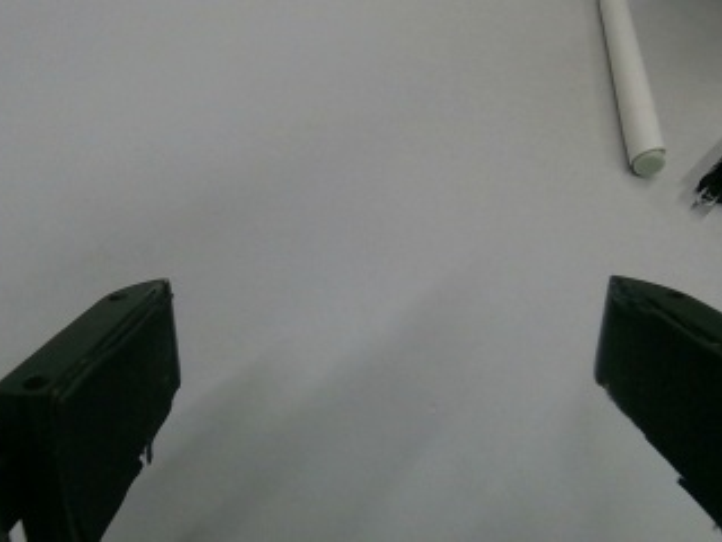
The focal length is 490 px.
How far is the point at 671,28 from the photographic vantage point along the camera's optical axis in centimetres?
27.1

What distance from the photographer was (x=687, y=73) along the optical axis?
0.808 ft

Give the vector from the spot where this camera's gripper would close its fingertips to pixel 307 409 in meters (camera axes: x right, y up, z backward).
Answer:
(-0.018, -0.028, -0.011)

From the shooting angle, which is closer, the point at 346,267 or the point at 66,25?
the point at 346,267

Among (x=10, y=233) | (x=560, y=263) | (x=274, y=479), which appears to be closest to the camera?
(x=274, y=479)

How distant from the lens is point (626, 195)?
0.189 metres

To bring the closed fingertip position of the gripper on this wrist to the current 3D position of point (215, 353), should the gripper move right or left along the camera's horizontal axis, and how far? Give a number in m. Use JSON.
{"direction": "left", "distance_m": 0.043}

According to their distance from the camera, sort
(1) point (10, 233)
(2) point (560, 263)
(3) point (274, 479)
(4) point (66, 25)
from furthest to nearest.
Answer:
(4) point (66, 25)
(2) point (560, 263)
(1) point (10, 233)
(3) point (274, 479)

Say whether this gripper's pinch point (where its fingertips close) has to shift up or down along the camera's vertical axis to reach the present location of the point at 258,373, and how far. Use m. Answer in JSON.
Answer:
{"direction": "down", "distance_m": 0.020}

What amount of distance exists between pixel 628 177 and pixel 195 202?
0.163 m

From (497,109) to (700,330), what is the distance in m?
0.155

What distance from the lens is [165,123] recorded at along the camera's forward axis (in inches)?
6.86

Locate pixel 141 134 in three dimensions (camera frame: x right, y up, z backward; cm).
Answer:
(-7.8, 4.8, -17.0)

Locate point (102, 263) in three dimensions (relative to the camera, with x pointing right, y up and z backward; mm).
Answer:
(-75, 2, -139)

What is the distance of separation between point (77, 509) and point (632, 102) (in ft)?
0.755

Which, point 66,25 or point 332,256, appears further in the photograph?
point 66,25

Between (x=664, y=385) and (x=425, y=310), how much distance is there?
0.244 feet

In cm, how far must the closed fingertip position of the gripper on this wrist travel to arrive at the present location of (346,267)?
3.9

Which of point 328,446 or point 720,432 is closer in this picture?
point 720,432

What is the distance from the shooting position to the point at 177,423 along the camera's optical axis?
0.387ft

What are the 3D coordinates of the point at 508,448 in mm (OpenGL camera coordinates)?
(38, -46, -128)

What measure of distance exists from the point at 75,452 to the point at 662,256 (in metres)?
0.183

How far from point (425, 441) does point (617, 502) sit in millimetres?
50

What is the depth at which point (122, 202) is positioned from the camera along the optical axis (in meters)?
0.152

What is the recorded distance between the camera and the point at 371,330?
5.53 inches

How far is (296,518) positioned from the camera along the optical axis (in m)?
0.111

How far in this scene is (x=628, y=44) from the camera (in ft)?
0.757
